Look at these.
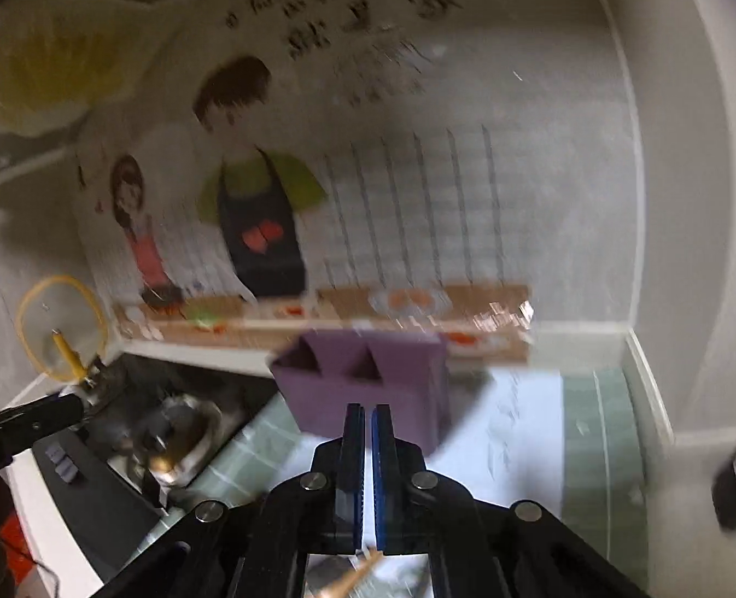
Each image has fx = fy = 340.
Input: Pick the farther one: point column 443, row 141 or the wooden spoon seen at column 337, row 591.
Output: point column 443, row 141
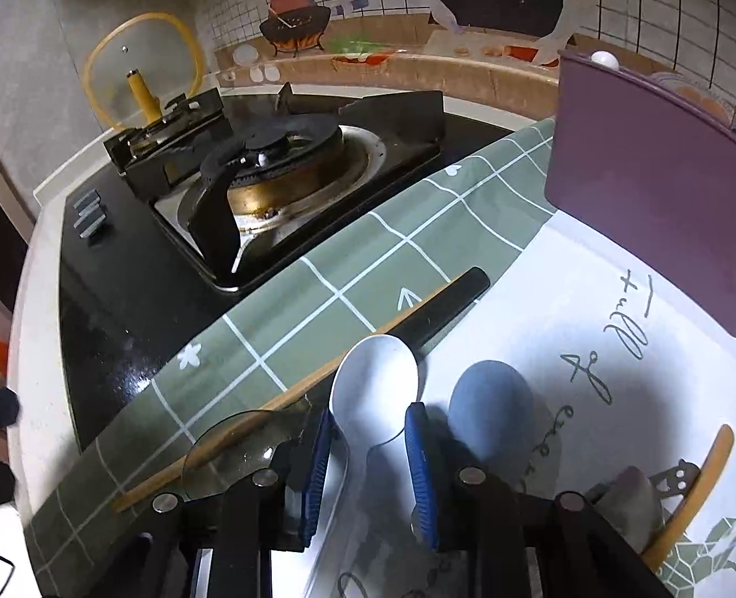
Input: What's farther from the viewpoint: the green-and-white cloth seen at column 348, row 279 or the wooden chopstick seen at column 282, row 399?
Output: the green-and-white cloth
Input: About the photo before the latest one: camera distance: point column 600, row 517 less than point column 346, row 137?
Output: yes
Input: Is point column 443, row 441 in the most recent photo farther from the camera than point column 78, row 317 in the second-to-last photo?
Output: no
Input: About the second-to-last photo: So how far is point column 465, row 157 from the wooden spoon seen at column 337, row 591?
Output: 45 cm
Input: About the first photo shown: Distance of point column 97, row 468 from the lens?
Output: 36 cm
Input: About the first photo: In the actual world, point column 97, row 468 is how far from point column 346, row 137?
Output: 63 cm
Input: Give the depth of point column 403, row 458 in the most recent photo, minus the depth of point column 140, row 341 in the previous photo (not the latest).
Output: -72 cm
